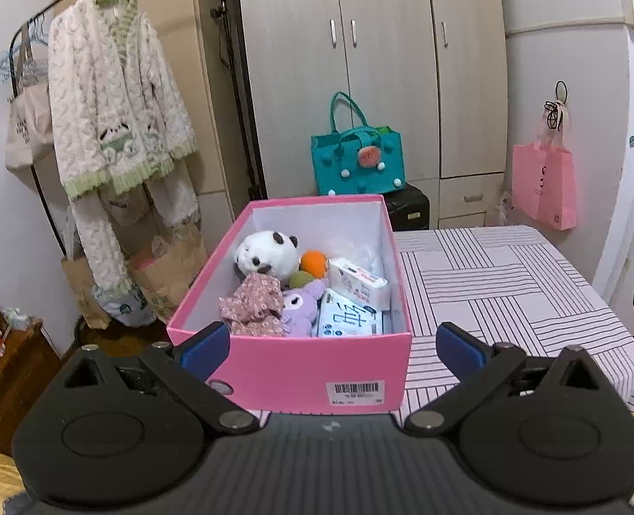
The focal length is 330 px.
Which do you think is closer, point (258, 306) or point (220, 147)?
point (258, 306)

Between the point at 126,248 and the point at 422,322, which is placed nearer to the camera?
the point at 422,322

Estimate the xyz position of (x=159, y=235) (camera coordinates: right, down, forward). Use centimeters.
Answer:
(-62.4, -8.5, 118.6)

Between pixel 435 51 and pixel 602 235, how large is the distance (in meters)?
0.87

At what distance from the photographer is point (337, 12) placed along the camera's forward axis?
0.89 m

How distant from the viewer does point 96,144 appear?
67.4cm

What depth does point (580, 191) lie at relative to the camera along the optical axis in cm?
78.6

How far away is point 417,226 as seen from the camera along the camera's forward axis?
3.574ft

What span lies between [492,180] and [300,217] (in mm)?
1149

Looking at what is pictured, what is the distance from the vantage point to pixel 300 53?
3.134ft

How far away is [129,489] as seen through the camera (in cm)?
3.6

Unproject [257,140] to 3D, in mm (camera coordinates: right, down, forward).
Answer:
(-213, -409, 1083)

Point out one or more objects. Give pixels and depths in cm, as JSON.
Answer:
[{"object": "striped table", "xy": [501, 285], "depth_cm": 42.2}, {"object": "orange ball", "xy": [314, 263], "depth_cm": 47.2}, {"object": "white barcode sticker", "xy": [356, 392], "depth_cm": 26.8}, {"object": "white-and-pink pack", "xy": [361, 281], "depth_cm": 38.4}, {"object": "pink box", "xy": [309, 364], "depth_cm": 25.1}, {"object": "panda plush", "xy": [267, 255], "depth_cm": 39.8}]

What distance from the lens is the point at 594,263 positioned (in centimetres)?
76.6

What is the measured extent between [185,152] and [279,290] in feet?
2.83

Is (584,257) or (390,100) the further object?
(390,100)

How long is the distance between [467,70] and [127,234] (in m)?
1.59

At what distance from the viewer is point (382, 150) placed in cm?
99.0
